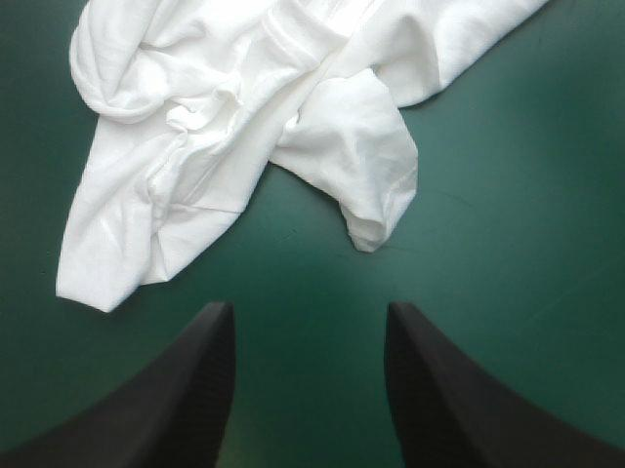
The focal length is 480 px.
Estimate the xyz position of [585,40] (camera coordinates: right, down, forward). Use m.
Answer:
(0.175, -0.107, 0.308)

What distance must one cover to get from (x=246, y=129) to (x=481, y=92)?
15.1 cm

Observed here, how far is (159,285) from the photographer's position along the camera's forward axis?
308mm

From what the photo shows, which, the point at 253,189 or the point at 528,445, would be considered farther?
the point at 253,189

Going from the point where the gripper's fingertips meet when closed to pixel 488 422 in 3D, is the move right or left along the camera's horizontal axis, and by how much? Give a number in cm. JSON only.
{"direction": "right", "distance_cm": 2.4}

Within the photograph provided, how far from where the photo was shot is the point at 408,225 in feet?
0.98

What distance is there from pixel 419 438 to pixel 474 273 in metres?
0.22

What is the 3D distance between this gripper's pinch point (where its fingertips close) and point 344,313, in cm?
18.2

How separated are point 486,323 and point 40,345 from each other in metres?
0.28

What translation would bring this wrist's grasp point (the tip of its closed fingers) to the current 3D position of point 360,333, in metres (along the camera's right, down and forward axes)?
(0.030, 0.045, 0.176)

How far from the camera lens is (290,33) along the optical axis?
0.31 m

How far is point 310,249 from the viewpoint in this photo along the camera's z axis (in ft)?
0.99

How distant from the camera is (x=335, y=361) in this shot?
295 mm

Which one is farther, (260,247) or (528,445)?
(260,247)

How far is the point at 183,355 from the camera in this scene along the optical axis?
0.293ft

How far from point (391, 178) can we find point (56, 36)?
0.805 feet

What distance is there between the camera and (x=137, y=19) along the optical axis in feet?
1.00

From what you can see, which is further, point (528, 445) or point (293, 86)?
point (293, 86)

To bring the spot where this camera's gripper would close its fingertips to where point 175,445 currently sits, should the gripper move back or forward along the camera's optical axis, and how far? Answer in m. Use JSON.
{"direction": "back", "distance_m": 0.047}

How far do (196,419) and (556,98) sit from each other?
29.9cm

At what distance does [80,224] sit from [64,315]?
6.0cm

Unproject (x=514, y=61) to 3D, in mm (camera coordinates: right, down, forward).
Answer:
(130, -94, 309)

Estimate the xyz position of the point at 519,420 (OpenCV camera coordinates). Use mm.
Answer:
(30, 30, 70)

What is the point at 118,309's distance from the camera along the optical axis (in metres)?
0.31

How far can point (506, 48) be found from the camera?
311 millimetres
